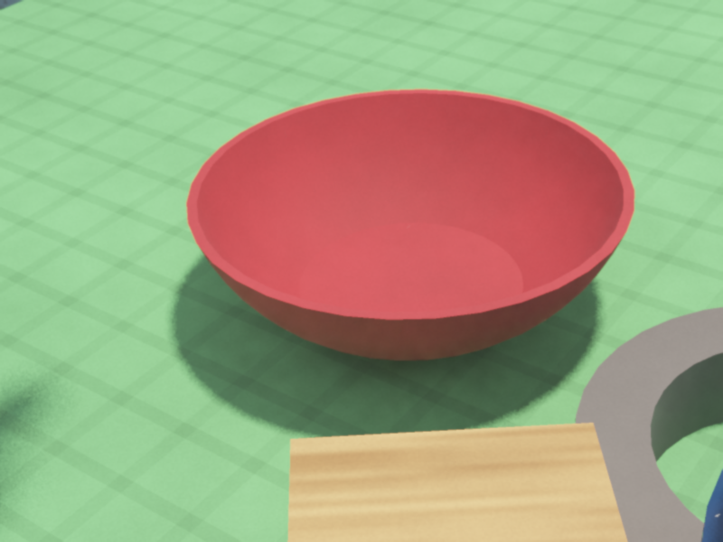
Quick one: depth of point (454,401)?
=> 0.316 meters
Please identify which of point (399,489) and the bowl at pixel (410,219) is nearest the camera.
=> point (399,489)
Nearer to camera: point (380,528), or point (634,524)?
=> point (380,528)
Depth of point (374,1) from the viewer?
=> 0.552 meters
Tell me how far into the scene point (259,229) sits, measured from the camera.
=> 0.362 meters
How much is the distance from the bowl at pixel (410,219) to point (646,389)?
=> 0.124 meters
Find the real distance, not the image one, between point (374,1) and point (399,489).
=> 0.372 meters
